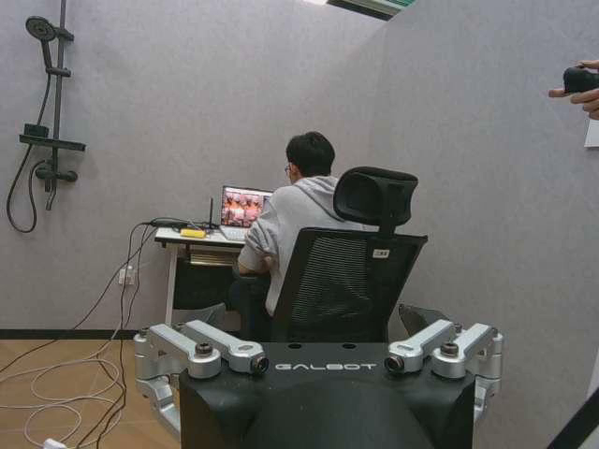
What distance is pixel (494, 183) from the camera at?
Approximately 4.7 feet

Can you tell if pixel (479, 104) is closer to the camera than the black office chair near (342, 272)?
No

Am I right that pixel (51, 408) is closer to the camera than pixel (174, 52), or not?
Yes

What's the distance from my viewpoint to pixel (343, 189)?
Approximately 3.4 feet

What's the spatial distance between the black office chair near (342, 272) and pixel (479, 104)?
Approximately 3.4 feet

